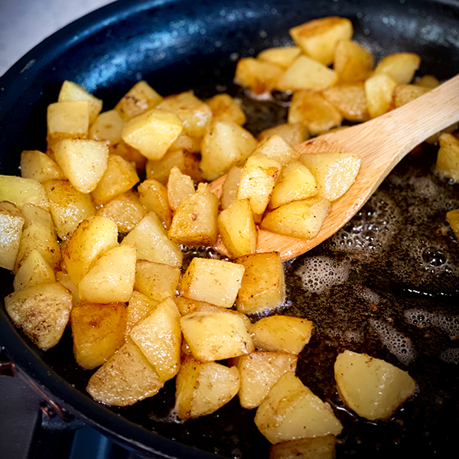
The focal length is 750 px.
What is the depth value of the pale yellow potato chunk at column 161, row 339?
0.24 meters
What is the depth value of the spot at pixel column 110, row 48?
0.33 meters
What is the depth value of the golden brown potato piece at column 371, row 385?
0.24 meters
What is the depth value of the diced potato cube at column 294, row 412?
0.23 meters
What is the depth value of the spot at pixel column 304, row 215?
0.27 meters
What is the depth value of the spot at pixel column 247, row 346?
0.24 meters
